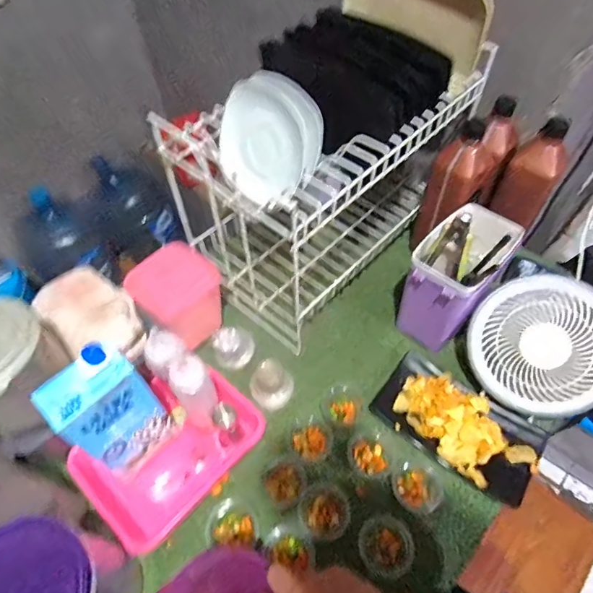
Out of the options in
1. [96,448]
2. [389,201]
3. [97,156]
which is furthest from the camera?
[97,156]

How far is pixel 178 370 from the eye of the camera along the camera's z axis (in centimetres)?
50.3

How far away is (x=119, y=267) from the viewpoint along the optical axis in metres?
1.709

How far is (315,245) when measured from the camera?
768 mm

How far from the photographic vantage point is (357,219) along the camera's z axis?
2.611 feet

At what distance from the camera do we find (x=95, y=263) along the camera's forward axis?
5.411 ft

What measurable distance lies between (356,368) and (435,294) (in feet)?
0.584

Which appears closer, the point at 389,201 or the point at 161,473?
the point at 161,473

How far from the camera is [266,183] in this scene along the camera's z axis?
1.838 feet

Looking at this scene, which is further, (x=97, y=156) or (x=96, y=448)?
(x=97, y=156)

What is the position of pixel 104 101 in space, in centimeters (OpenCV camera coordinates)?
(-67.8, -68.8, 150.4)

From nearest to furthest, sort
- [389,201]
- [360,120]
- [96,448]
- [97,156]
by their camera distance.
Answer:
[96,448], [360,120], [389,201], [97,156]

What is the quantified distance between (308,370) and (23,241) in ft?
4.454

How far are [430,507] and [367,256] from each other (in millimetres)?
387

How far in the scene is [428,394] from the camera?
2.029 feet

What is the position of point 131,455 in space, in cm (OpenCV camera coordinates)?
(-21.0, 20.1, 54.0)

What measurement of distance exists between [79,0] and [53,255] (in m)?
0.848

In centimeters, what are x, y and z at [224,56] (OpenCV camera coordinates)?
(-20.5, -68.7, 122.3)

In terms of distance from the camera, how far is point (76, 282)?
622mm

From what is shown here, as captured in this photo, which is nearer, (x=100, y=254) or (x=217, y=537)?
(x=217, y=537)

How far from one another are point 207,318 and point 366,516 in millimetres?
367

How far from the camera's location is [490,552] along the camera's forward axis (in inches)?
44.77

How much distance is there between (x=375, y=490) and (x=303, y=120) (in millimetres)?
461
